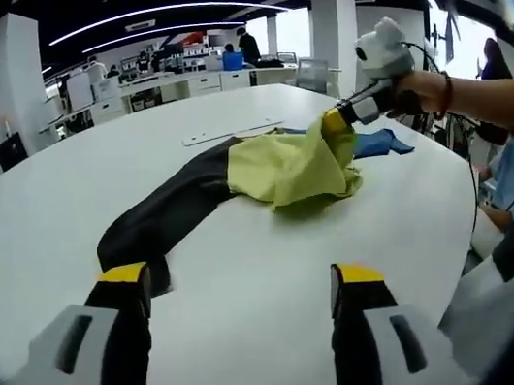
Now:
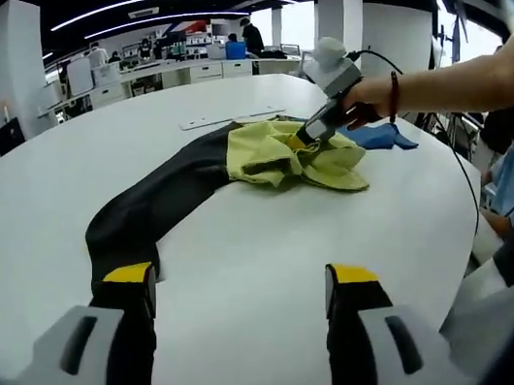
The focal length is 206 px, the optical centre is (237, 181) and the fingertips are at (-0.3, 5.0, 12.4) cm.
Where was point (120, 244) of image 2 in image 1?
[131, 258]
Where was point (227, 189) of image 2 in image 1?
[230, 203]
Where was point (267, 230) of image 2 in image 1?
[270, 239]
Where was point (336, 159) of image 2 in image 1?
[335, 167]
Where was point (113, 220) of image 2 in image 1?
[124, 236]
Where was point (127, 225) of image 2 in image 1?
[137, 241]
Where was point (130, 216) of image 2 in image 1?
[139, 233]
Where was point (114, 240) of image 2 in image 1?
[125, 254]
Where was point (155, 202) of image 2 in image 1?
[163, 218]
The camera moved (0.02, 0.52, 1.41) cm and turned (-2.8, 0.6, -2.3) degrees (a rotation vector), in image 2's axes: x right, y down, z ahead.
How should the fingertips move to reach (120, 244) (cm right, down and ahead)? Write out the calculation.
Same point in image 1: (131, 258)
Lens distortion: too large to triangulate
Depth by eye ≈ 19.7 cm
Right of the camera ≈ -13.3 cm
Down from the camera ≈ 7.2 cm
From the fingertips = (right, down, depth) - fingertips = (-13.3, 7.2, 19.7) - (-0.3, 5.0, 12.4) = (-13.0, 2.2, 7.3) cm
Between the fingers? no
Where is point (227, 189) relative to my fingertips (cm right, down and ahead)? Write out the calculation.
Same point in image 1: (230, 203)
Lens distortion: small
Without the rotation = (230, 203) rotated by (2.8, -0.6, 2.3) degrees = (227, 193)
Shift in y = 193 - 189 = 4 px, too small to triangulate
Depth by eye ≈ 28.7 cm
Right of the camera = (x - centre x) × depth / focal length = (227 - 237) × 28.7 / 206 = -1.4 cm
Down from the camera = (y - centre y) × depth / focal length = (189 - 181) × 28.7 / 206 = 1.1 cm
From the fingertips = (right, down, depth) - fingertips = (-1.4, 1.1, 28.7) - (-0.3, 5.0, 12.4) = (-1.1, -3.9, 16.3) cm
Between the fingers? no
